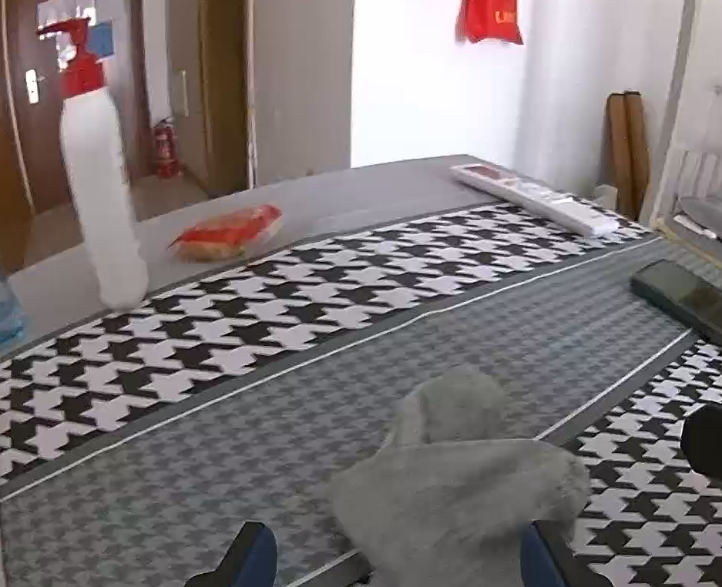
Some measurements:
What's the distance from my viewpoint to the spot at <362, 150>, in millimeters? 1410 mm
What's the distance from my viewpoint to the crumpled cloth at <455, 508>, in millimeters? 143 mm
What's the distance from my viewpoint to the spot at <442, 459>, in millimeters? 155 mm
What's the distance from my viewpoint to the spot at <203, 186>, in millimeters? 2950 mm
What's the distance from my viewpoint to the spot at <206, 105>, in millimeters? 2475 mm
